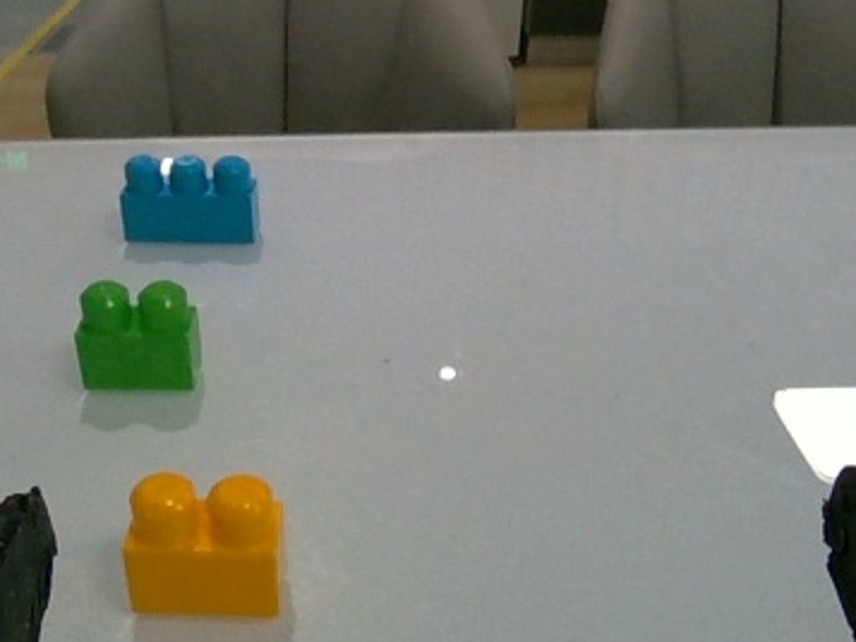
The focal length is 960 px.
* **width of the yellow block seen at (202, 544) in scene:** 6.4 centimetres
